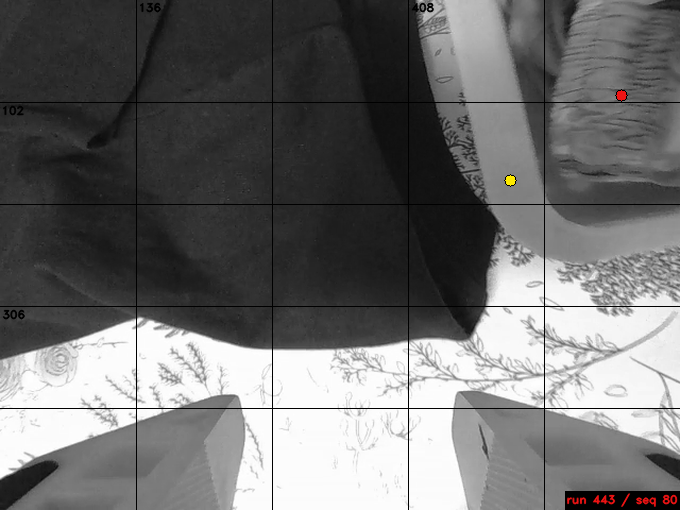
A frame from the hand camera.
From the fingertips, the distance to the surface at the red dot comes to 0.107 m.
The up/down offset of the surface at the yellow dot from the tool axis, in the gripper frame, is 0.049 m up.
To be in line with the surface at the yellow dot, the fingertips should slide 0.034 m to the right.
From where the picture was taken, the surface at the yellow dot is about 0.086 m away.
